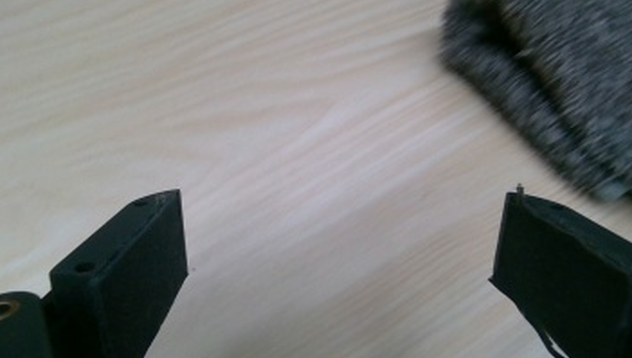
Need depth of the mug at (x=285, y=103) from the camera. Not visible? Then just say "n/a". n/a
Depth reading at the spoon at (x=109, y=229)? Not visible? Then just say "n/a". n/a
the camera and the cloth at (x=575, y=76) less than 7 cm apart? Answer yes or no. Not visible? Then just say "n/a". No
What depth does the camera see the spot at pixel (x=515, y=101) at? 17.8 cm or so.
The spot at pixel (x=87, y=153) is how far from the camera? The depth is 15.6 cm.
